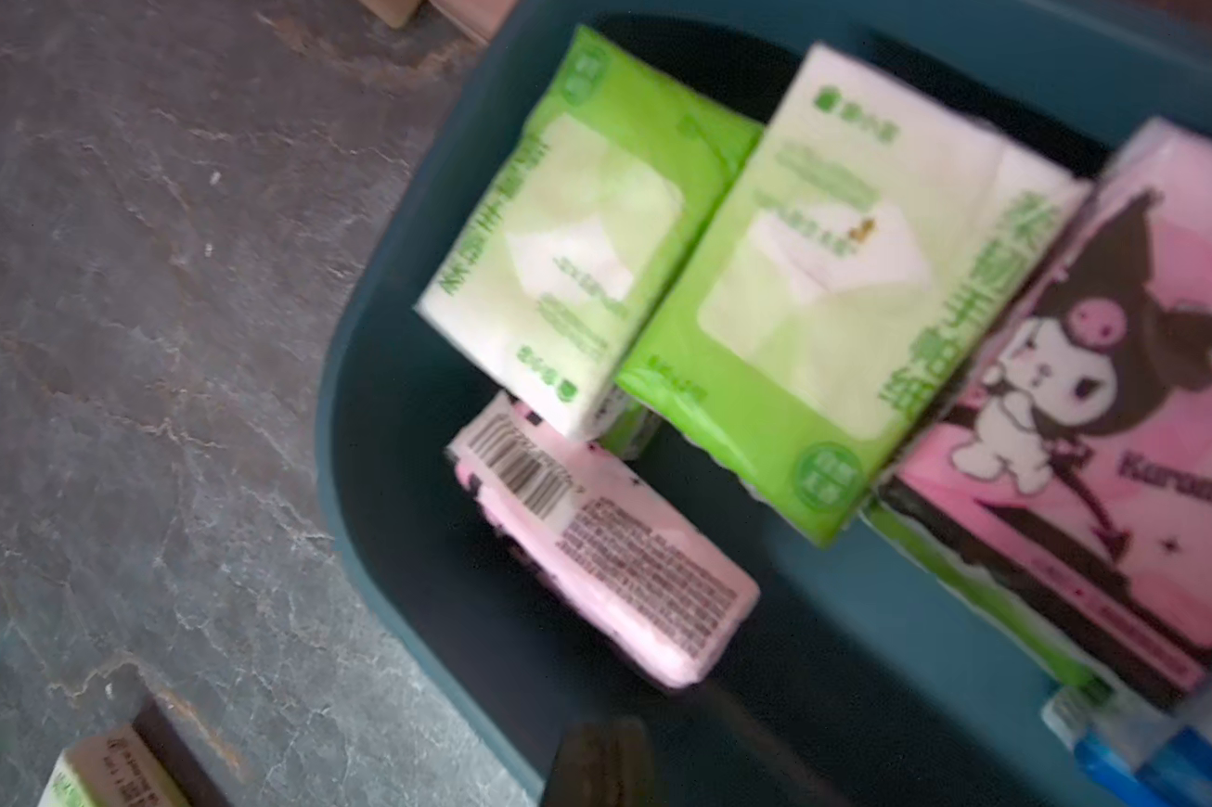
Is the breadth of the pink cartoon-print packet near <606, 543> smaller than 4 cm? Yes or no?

yes

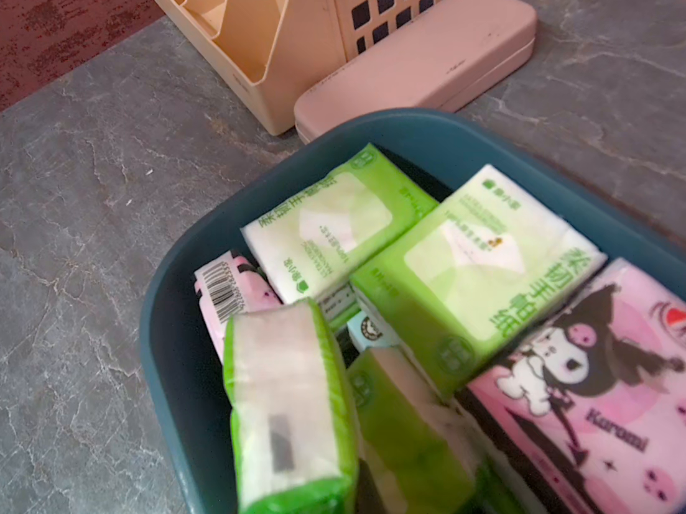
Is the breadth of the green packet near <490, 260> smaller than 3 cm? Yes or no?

no

